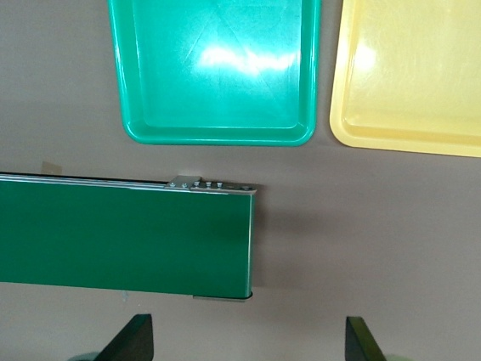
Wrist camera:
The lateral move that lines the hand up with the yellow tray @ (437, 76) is 0.223 m right.
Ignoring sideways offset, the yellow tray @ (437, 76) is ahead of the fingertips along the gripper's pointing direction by 0.277 m.
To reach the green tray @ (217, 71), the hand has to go left.
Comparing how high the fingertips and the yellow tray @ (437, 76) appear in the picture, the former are lower.
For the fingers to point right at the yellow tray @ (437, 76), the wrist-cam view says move up.
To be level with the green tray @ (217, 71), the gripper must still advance 0.290 m.
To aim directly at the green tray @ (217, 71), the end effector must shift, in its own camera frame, up.
